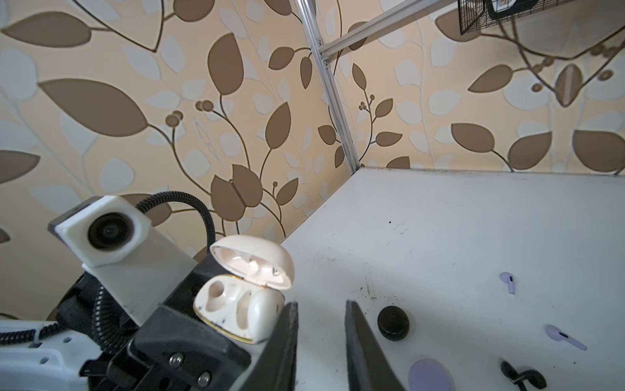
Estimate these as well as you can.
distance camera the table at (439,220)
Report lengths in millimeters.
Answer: 508 mm
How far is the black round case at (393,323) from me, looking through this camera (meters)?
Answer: 0.346 m
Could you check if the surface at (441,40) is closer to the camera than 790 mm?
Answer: Yes
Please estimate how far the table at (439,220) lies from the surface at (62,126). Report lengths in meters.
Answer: 0.787 m
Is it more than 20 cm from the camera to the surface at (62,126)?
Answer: Yes
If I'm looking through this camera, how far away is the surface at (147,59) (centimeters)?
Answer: 48.3 cm
